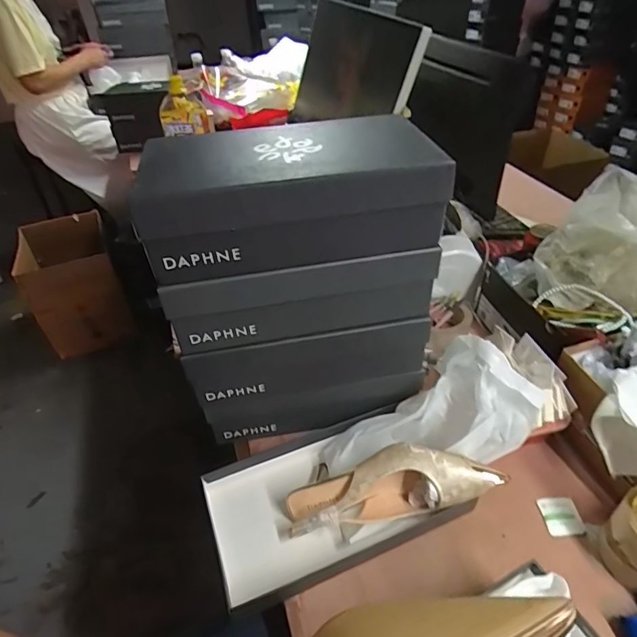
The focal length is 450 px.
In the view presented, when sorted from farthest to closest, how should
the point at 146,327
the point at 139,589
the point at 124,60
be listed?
the point at 124,60 → the point at 146,327 → the point at 139,589

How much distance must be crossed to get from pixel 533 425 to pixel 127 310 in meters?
1.45

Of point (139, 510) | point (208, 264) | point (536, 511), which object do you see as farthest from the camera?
point (139, 510)

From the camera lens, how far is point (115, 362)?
166.6 centimetres

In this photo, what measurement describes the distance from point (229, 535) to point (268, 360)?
215 mm

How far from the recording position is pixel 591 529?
52.2 cm

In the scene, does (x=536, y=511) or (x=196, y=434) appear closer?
(x=536, y=511)

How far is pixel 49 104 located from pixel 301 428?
5.213ft

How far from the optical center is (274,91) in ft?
4.77

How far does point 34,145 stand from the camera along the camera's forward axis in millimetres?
1661

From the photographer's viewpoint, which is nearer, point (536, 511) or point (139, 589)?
point (536, 511)

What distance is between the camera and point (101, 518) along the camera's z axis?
4.102 feet

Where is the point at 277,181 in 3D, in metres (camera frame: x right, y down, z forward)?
(-0.037, -0.125, 0.406)

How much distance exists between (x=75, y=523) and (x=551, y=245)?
137.2cm

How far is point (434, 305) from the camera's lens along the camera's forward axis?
0.80 metres

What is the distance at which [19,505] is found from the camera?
4.237ft

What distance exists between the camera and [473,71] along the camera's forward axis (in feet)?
2.86

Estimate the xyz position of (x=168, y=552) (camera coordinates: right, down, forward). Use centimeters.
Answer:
(-38.1, 59.4, 113.4)

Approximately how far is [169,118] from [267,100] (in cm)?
49.4

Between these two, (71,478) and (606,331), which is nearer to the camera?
(606,331)

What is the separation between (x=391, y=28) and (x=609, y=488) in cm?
80.0

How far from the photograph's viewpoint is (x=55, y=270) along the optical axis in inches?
61.32

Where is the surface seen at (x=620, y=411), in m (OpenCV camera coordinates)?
(0.338, 0.104, 0.501)
